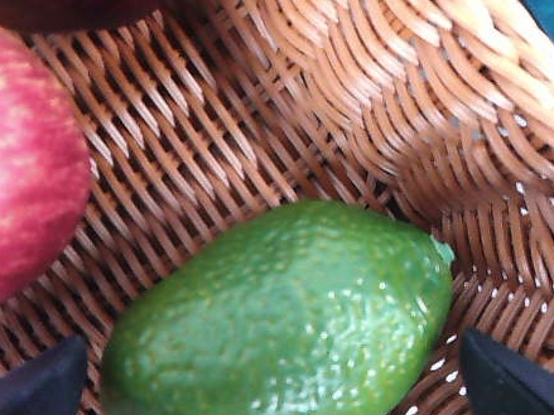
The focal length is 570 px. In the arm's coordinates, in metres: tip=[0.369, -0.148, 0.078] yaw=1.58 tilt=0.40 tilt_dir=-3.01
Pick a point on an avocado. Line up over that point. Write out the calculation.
Avocado: at (279, 337)
Spot straight below the gripper: (280, 347)
Offset right in the image ≈ 0.000 m
Offset up in the image ≈ 0.004 m
Image right, in the arm's axes = (cos(yaw), sin(yaw)) = (cos(1.58), sin(1.58)) = (-0.009, 1.000)
Image up, in the arm's axes = (-sin(yaw), cos(yaw)) = (-1.000, -0.009)
Move = offset right × image right + offset up × image up = 0.000 × (-0.009, 1.000) + 0.004 × (-1.000, -0.009) = (-0.004, 0.000) m
Goal = tip + move = (0.369, -0.148) + (-0.004, 0.000) = (0.365, -0.148) m
Length of the move = √((-0.004)² + 0.000²) = 0.004 m
Already lined up (within 0.02 m)? 0.004 < 0.02, so yes
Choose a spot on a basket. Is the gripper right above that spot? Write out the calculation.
Basket: at (367, 72)
Spot straight below the gripper: (280, 347)
Offset right in the image ≈ 0.022 m
Offset up in the image ≈ 0.064 m
Image right, in the arm's axes = (cos(yaw), sin(yaw)) = (cos(1.58), sin(1.58)) = (-0.009, 1.000)
Image up, in the arm's axes = (-sin(yaw), cos(yaw)) = (-1.000, -0.009)
Move = offset right × image right + offset up × image up = 0.022 × (-0.009, 1.000) + 0.064 × (-1.000, -0.009) = (-0.064, 0.021) m
Goal = tip + move = (0.369, -0.148) + (-0.064, 0.021) = (0.305, -0.127) m
Length of the move = √((-0.064)² + 0.021²) = 0.067 m
Lined up (within 0.02 m)? 0.067 ≥ 0.02, so no
